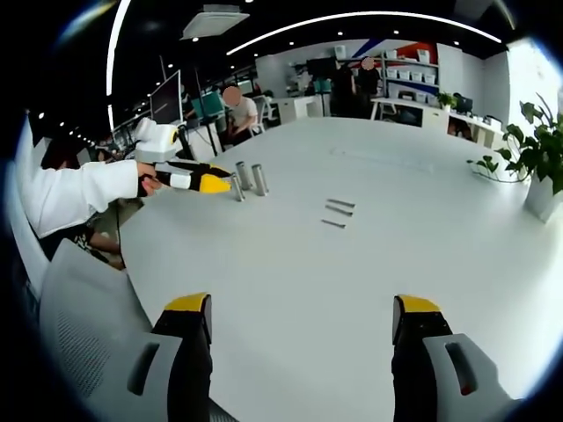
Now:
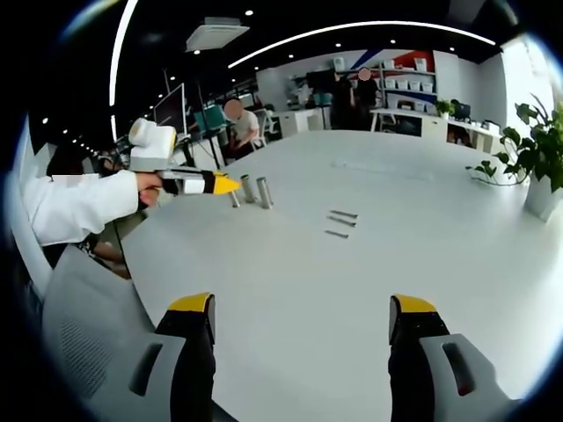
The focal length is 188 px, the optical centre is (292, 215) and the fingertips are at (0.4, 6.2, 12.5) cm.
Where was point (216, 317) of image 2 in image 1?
[213, 317]
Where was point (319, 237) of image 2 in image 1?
[316, 227]
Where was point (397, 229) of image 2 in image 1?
[395, 221]
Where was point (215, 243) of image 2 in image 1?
[211, 233]
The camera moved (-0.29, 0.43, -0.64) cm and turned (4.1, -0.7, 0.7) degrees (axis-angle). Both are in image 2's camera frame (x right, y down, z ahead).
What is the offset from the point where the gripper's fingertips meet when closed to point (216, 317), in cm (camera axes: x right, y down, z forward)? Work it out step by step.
In image 1: (213, 317)
Lens distortion: too large to triangulate
Depth by eye ≈ 19.5 cm
Right of the camera ≈ -9.4 cm
Down from the camera ≈ 12.8 cm
From the fingertips = (right, down, depth) − fingertips = (-9.4, 12.8, 19.5) − (0.4, 6.2, 12.5) = (-9.8, 6.6, 7.0) cm
Would the fingertips close on that exact spot? no
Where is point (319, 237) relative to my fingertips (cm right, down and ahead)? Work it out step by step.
In image 1: (316, 227)
Lens distortion: small
Corrected for the turn = (316, 227) rotated by (-4.1, 0.7, -0.7) degrees = (319, 240)
Shift in y = 240 − 237 = 3 px, too small to triangulate
Depth by eye ≈ 29.2 cm
Right of the camera = (x − centre x) × depth / focal length = (319 − 292) × 29.2 / 188 = 4.2 cm
Down from the camera = (y − centre y) × depth / focal length = (237 − 215) × 29.2 / 188 = 3.4 cm
From the fingertips = (right, down, depth) − fingertips = (4.2, 3.4, 29.2) − (0.4, 6.2, 12.5) = (3.8, -2.8, 16.7) cm
Would the fingertips close on that exact spot? no
